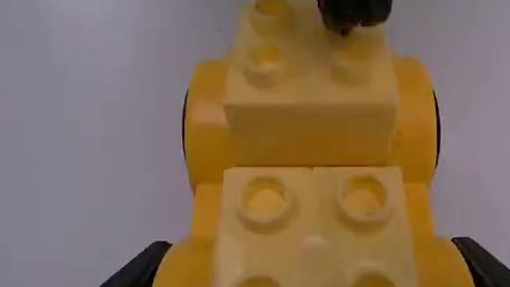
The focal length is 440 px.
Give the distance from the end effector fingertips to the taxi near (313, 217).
2.8 cm
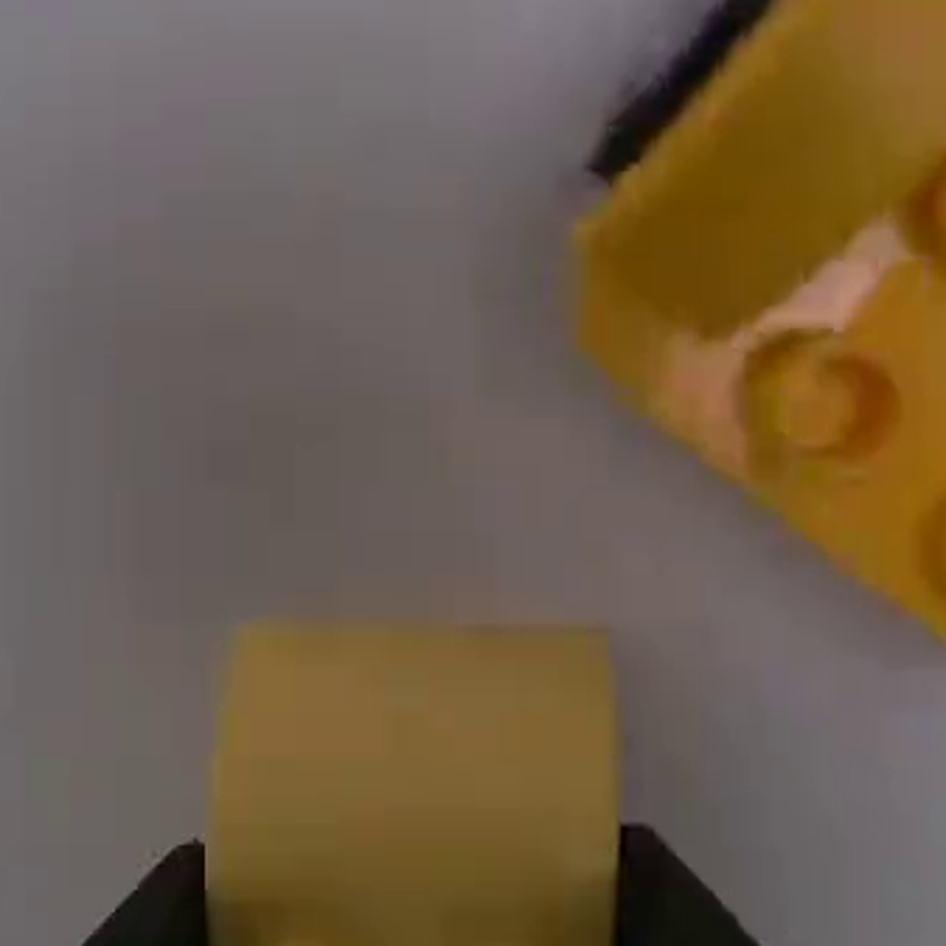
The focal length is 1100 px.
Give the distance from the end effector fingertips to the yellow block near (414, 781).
2.0 cm
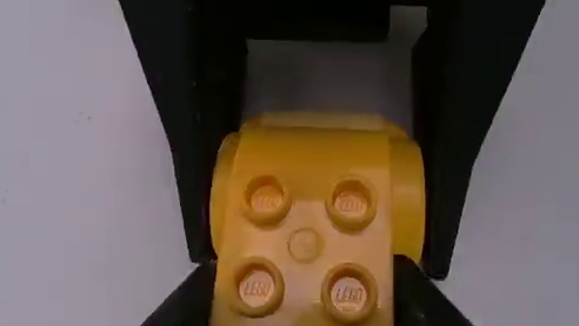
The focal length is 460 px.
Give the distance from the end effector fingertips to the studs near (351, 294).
1.7 cm
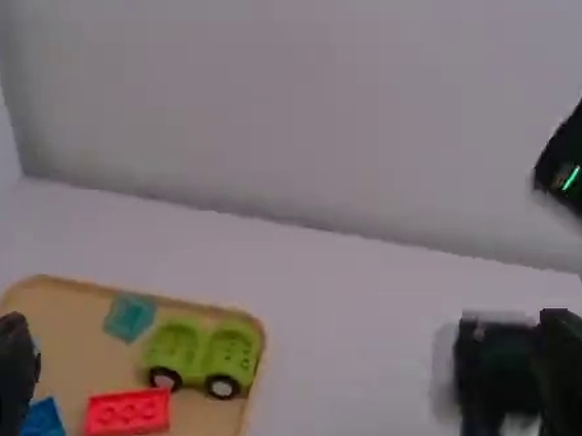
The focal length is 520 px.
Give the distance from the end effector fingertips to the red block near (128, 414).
37.0 cm
